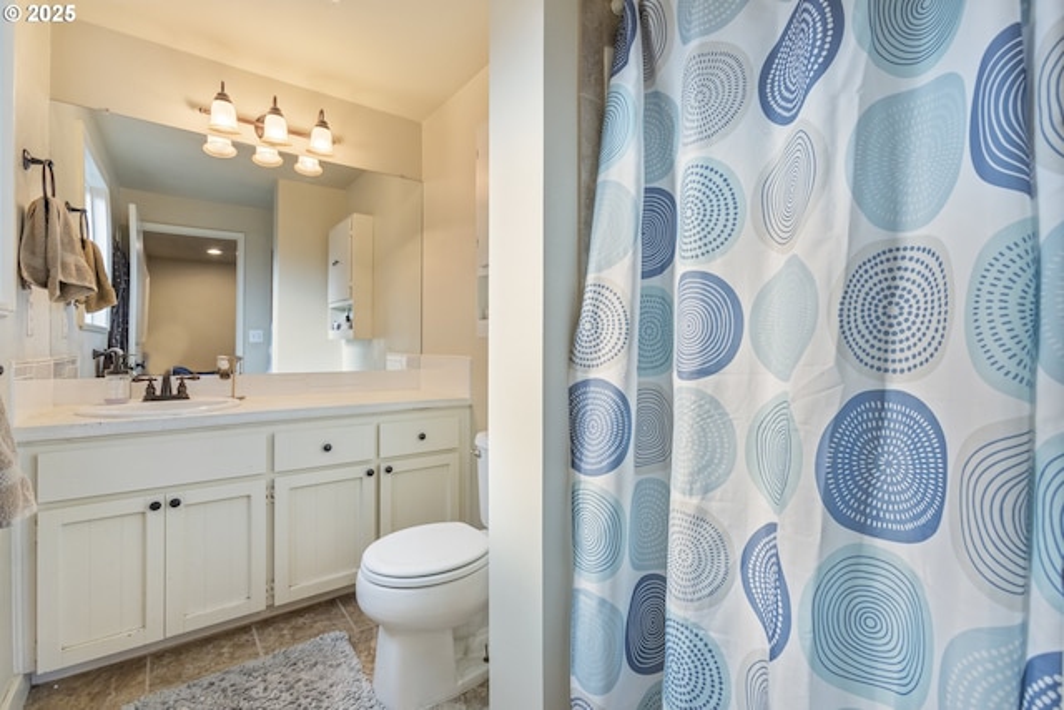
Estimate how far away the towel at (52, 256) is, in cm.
146.5
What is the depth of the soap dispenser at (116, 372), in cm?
184.2
